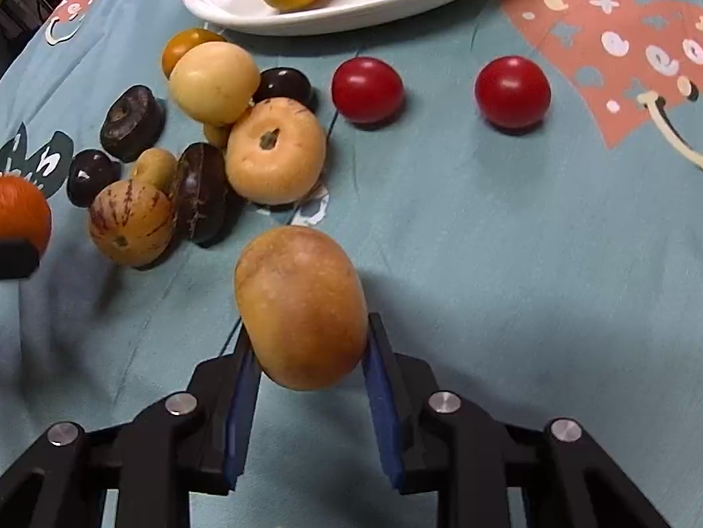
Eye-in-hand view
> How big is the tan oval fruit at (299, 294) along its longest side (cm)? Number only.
4.4
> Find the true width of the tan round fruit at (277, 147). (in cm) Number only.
4.2
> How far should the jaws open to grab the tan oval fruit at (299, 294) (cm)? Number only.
3.1
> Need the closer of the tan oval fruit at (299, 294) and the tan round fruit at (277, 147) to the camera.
tan oval fruit
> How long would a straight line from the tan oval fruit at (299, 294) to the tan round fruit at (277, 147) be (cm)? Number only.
8.3
